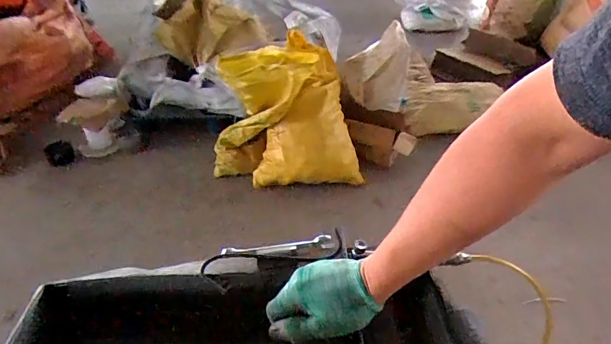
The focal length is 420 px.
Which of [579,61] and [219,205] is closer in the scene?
[579,61]

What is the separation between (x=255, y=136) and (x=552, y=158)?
1.544 meters

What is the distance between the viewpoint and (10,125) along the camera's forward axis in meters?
1.941

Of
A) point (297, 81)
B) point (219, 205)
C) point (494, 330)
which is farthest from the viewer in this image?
point (219, 205)

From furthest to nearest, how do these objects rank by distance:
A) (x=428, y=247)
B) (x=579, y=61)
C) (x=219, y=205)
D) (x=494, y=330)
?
(x=219, y=205) > (x=494, y=330) > (x=428, y=247) > (x=579, y=61)

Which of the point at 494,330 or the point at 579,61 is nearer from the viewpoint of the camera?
the point at 579,61

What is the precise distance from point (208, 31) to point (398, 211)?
4.026 feet

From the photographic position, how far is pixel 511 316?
4.556 feet

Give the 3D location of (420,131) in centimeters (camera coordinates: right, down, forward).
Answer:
(57.0, -20.3, 207.5)

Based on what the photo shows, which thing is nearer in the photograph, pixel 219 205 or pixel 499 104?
pixel 499 104

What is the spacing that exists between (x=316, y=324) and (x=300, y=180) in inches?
53.86

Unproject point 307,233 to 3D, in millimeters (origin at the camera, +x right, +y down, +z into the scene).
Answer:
(10, 293, 2001)

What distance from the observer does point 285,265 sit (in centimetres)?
60.0

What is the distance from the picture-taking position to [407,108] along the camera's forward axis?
2.140 meters

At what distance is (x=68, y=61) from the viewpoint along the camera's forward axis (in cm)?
228.2

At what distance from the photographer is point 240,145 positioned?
1.879 m

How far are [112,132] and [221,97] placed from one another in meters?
0.557

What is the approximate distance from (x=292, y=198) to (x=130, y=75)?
0.992 meters

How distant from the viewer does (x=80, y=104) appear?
1.904 metres

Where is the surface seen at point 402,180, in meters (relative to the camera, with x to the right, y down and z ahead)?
(0.464, 0.042, 1.988)

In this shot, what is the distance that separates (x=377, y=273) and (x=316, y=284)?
0.228 ft

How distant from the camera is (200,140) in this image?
2.041 meters

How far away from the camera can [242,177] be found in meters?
1.947
